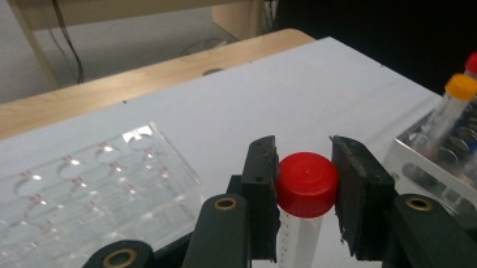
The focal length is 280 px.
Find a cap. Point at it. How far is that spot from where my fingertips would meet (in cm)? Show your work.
Where the fingertips would meet: pixel (299, 161), depth: about 11.2 cm
Cap: pixel (462, 86), depth: about 21.5 cm
Forward = object depth - fingertip depth = 21.5 - 11.2 = 10.3 cm
Right of the fingertips: about 13.4 cm
Down from the fingertips: about -5.6 cm
Total distance = sqrt(forward^2 + right^2 + down^2) = sqrt(10.3^2 + 13.4^2 + (-5.6)^2) = 17.8 cm
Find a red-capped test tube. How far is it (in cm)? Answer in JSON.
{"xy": [308, 177], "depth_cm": 9.1}
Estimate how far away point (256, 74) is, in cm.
43.5
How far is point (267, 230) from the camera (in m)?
0.079
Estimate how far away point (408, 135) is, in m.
0.252
